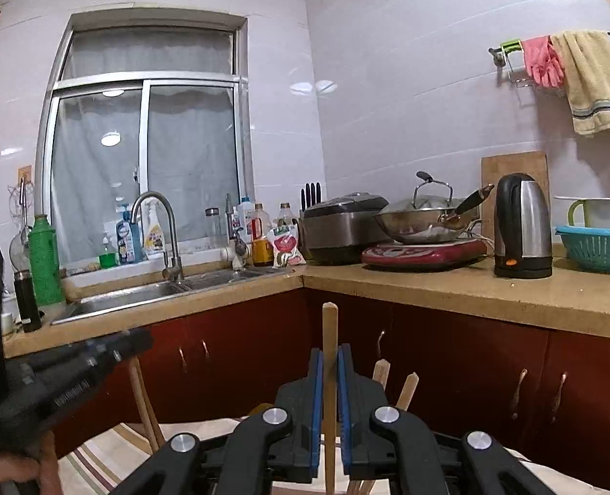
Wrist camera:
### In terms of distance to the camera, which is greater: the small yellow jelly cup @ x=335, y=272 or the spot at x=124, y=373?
I can't spot any small yellow jelly cup.

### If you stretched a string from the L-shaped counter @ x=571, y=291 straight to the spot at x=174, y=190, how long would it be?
1610 mm

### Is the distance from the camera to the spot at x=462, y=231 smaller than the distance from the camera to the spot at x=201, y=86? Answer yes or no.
yes

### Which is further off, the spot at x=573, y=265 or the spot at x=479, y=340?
the spot at x=573, y=265

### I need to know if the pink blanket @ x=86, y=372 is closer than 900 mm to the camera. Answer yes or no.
I can't spot any pink blanket.

